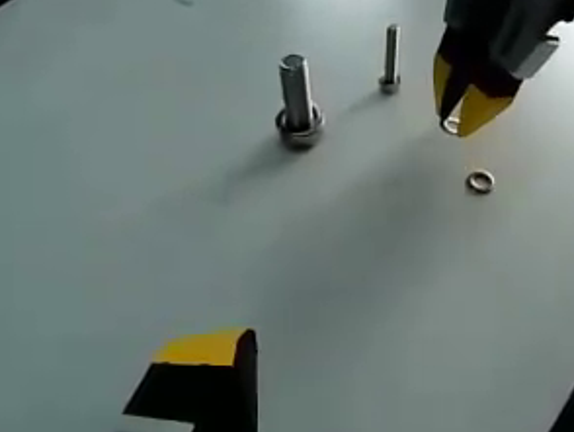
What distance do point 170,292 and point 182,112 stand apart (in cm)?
17.1

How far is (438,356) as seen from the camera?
197 mm

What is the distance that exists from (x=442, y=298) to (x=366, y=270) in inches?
1.82

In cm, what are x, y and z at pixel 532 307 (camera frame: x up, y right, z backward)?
(-5.7, 13.3, -20.1)

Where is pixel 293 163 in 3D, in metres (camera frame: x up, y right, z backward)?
(0.037, 0.005, -0.295)

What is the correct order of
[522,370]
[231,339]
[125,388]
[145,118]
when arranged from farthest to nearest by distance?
[145,118], [125,388], [522,370], [231,339]

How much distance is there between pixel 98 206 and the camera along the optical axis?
0.977ft

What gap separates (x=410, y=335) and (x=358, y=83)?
0.225m

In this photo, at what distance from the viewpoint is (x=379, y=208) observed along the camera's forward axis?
0.853 feet

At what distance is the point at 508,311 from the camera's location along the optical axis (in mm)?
203

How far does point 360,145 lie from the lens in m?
0.296

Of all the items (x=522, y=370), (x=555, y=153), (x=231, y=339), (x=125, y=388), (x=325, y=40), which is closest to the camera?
(x=231, y=339)

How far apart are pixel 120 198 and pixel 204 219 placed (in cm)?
7.8

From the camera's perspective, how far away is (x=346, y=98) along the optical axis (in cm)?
33.1

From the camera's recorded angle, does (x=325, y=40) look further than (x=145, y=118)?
Yes

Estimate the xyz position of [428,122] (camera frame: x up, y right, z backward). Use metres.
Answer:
(0.073, 0.109, -0.301)

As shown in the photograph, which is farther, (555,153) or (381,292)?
(555,153)

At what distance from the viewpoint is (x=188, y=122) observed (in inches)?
13.44

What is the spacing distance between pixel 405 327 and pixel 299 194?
11.3 centimetres

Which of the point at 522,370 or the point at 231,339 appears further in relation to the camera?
the point at 522,370

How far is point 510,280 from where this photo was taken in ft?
0.699

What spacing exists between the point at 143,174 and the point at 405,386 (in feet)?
0.771

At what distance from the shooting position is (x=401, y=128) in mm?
302
